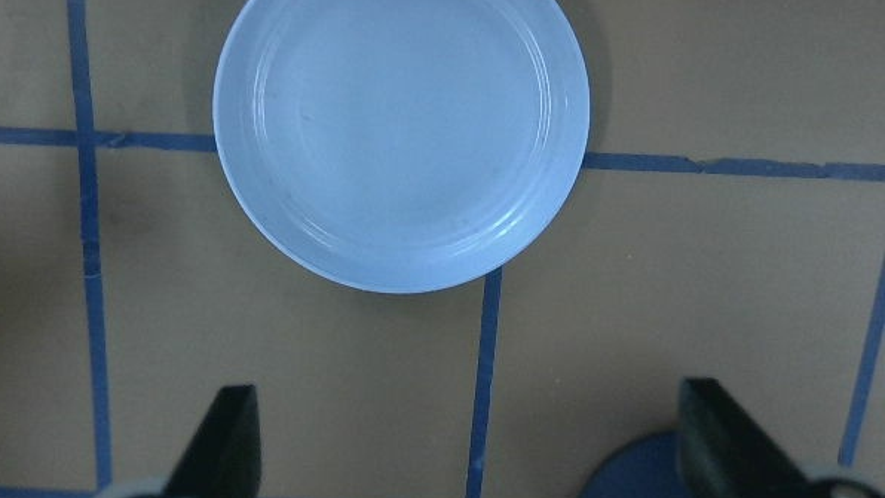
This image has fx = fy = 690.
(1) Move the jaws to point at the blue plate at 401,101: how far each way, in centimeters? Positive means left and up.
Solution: (1.9, 5.9)
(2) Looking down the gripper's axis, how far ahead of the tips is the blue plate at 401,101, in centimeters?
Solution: 23.5
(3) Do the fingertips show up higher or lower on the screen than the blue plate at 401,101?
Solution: lower
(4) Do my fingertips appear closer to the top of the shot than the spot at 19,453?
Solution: yes
